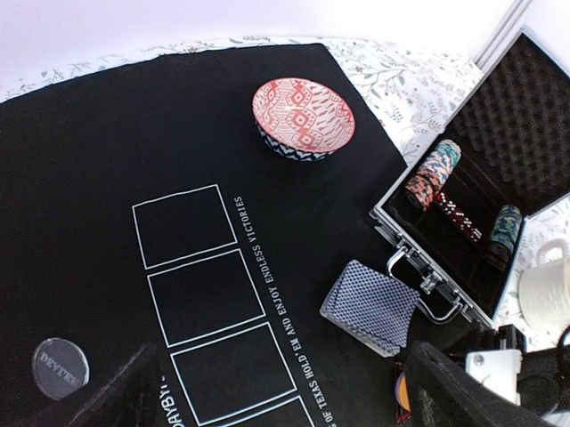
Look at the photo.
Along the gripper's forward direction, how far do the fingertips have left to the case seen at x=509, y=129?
Roughly 11.1 inches ahead of the tips.
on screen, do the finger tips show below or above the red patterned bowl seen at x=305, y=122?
The finger tips appear below the red patterned bowl seen at x=305, y=122 in the 2D image.
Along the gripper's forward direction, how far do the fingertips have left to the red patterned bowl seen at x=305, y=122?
Roughly 12.8 inches ahead of the tips.
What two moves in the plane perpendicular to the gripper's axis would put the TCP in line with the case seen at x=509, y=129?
It's 12.3 inches right and 1.8 inches up.
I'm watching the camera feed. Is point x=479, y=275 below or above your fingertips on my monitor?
In the shot, point x=479, y=275 is above the fingertips.
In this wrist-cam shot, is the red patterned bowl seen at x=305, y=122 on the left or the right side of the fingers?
Pretty sure it's right.
